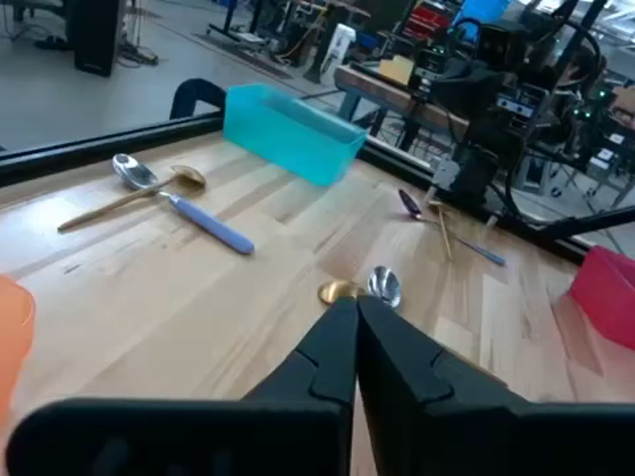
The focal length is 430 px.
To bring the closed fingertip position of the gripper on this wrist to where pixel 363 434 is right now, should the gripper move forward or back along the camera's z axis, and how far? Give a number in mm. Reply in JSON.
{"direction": "forward", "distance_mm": 156}

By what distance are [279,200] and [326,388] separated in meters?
0.45

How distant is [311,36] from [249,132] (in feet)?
16.38

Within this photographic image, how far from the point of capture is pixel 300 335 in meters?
0.32

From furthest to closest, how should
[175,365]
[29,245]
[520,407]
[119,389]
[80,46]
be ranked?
[80,46] → [29,245] → [175,365] → [119,389] → [520,407]

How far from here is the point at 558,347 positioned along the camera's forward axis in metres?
0.44

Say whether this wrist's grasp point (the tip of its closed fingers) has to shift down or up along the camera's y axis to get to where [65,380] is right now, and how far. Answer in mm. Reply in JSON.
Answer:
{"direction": "down", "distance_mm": 56}

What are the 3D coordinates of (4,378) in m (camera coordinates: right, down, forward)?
(-0.133, 0.060, 0.180)

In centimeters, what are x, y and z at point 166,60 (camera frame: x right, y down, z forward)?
(-140.1, -164.3, 396.2)

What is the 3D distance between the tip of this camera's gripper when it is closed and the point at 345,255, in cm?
34.1

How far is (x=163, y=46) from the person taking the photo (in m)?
4.34

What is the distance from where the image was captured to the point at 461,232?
62.2 centimetres

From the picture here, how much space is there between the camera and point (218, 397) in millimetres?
252

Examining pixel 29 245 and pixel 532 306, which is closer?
pixel 29 245

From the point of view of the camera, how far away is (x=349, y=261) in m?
0.44

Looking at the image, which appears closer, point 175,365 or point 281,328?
point 175,365

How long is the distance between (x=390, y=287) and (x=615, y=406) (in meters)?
0.38

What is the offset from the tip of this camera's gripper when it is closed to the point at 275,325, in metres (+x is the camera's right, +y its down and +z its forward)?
(-0.042, 0.046, 0.213)

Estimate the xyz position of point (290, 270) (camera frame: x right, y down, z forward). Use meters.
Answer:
(-0.025, 0.030, 0.390)

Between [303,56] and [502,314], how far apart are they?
5235mm

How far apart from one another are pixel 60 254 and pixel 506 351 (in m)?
0.39

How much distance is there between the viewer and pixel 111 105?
2.71m

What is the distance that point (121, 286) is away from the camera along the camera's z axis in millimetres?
300

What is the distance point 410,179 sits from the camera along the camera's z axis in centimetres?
73.0

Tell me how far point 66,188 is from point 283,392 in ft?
1.27

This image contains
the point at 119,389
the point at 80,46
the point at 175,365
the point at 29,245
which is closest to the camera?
the point at 119,389

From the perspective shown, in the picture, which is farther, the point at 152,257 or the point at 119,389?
the point at 152,257
